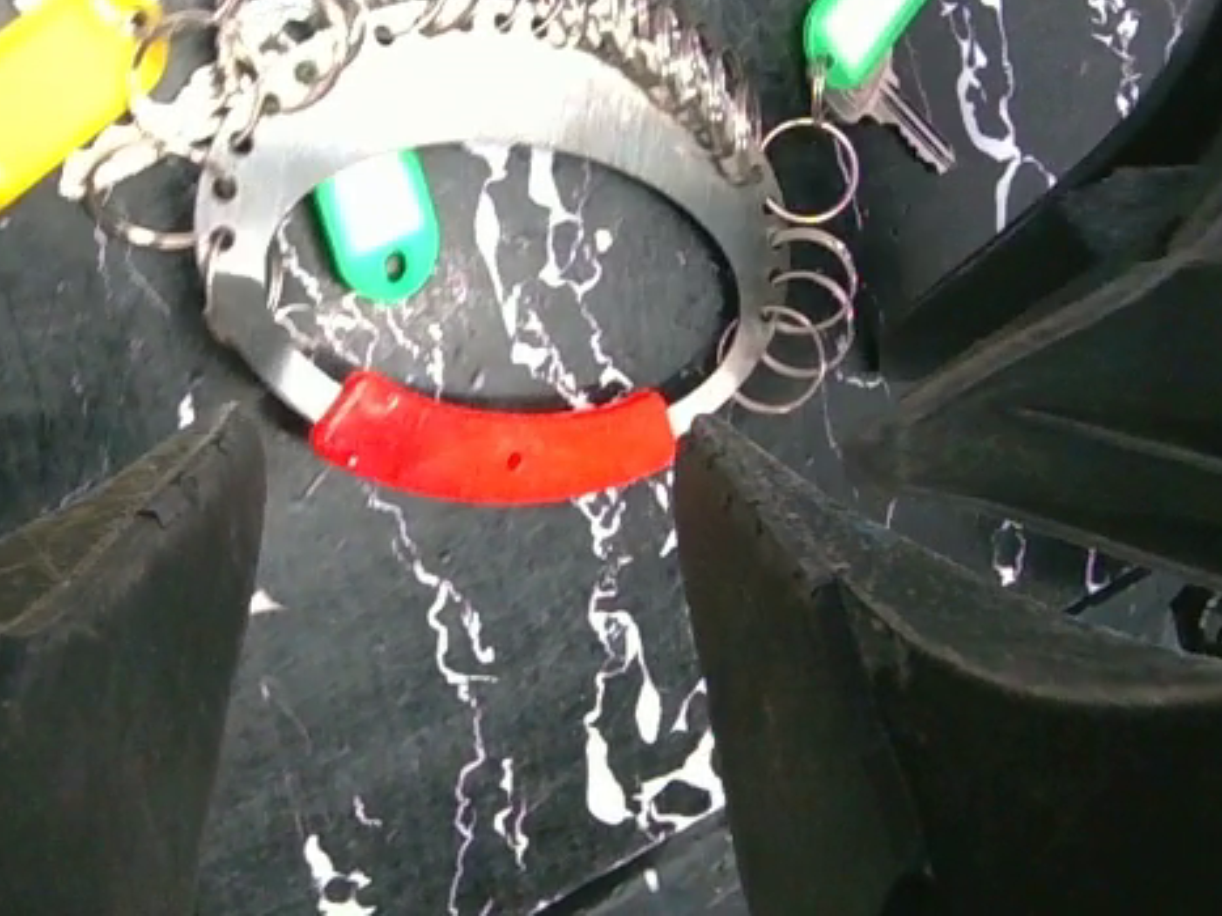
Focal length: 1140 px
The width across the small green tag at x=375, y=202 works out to 2 cm.
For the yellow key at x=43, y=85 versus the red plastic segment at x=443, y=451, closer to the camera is the yellow key.
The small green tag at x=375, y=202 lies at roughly 20 cm from the camera.
